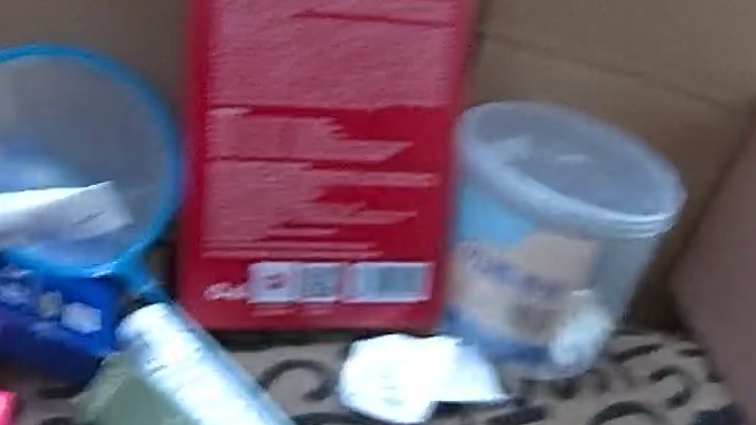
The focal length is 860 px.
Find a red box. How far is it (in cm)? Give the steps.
Position in the image: (324, 76)
Edges: (184, 141), (451, 156)
Size in pixels = √((451 − 184)² + (156 − 141)²) = 267 px
True size ≈ 9.9 cm
Depth = focal length × true size / size in pixels = 860 × 9.9 / 267 = 31.9 cm
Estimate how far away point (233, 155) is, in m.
0.300
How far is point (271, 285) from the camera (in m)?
0.319
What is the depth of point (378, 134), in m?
0.306
